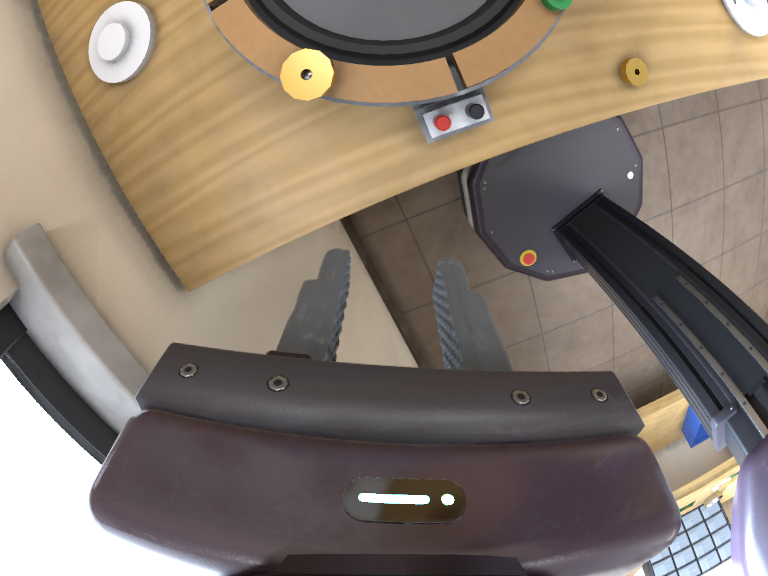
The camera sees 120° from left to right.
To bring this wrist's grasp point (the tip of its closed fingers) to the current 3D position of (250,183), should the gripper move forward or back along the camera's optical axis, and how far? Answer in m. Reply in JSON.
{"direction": "forward", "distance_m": 0.136}

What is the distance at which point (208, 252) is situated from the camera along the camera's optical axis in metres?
0.335

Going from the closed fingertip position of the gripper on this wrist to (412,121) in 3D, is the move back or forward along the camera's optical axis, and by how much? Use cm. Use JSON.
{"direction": "forward", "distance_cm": 10.8}

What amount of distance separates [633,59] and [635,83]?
0.022 metres

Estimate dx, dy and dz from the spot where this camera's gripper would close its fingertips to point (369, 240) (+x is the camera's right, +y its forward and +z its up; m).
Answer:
(-0.051, 1.028, 0.149)

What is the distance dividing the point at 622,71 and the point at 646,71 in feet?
0.081

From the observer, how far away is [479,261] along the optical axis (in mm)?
1223

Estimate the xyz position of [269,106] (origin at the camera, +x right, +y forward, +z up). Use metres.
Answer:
(-0.094, 0.265, 0.149)

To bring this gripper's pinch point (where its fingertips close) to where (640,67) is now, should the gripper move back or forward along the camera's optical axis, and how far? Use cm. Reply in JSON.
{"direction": "forward", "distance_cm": 5.5}

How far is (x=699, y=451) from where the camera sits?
1.288m

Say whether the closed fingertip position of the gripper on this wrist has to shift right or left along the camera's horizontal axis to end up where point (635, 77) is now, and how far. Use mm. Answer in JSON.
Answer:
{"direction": "right", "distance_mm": 212}

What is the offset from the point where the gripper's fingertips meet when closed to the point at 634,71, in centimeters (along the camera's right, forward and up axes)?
(21.1, 5.8, 17.8)

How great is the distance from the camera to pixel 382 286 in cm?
123.4

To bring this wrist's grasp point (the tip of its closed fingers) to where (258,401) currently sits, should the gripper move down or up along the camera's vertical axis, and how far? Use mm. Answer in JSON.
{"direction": "down", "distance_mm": 29}

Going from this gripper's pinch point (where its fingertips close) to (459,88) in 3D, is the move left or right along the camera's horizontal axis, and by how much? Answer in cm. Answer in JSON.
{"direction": "right", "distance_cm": 3.7}

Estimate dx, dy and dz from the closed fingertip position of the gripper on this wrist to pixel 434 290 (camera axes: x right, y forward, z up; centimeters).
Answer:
(1.9, 0.0, -0.8)

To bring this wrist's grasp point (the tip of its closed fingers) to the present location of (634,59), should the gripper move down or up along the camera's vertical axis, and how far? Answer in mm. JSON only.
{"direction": "up", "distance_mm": 188}

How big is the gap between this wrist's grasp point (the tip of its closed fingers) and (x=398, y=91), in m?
0.095

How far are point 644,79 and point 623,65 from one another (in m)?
0.023

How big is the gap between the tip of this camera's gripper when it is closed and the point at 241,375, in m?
0.102
